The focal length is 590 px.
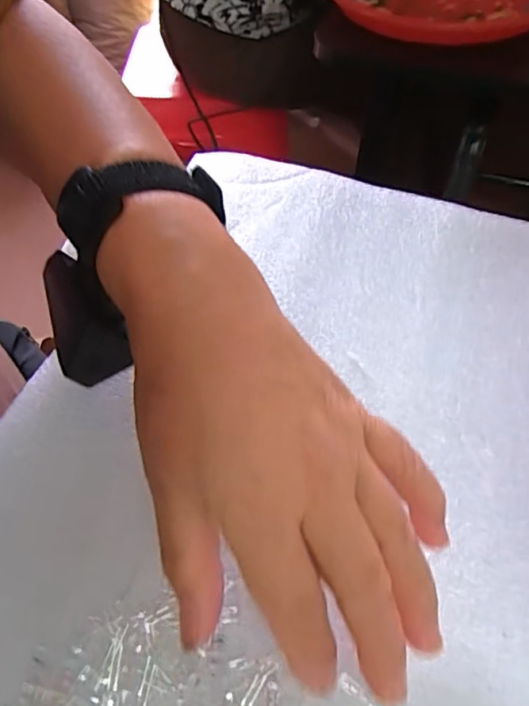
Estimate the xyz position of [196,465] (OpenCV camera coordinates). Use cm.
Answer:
(-2.4, 3.7, 20.1)

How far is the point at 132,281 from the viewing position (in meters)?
0.215

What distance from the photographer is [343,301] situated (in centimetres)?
33.3

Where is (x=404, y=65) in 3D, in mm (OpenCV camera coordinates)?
(129, -268, 537)

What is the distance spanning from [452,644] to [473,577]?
0.090 feet

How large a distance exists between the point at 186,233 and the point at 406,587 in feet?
0.482

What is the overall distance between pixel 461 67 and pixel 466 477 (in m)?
0.407

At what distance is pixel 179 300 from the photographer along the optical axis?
0.687ft

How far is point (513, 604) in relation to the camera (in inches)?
9.96

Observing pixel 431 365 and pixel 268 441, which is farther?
pixel 431 365

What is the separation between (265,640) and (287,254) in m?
0.201

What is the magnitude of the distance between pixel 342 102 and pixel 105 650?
77.4cm

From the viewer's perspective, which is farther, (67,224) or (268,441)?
(67,224)

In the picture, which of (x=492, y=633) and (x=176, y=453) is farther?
(x=492, y=633)

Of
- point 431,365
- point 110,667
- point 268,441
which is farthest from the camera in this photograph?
point 431,365

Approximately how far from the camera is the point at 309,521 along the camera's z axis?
199mm

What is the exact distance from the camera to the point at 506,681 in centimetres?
24.0

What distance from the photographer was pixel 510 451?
0.287 metres

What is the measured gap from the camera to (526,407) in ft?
0.992

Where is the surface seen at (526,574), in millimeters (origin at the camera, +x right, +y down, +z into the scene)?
(104, 87, 260)

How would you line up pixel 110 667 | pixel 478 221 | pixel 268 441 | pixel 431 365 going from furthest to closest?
1. pixel 478 221
2. pixel 431 365
3. pixel 110 667
4. pixel 268 441

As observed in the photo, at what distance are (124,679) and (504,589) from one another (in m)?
0.152

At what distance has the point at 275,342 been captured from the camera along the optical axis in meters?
0.219
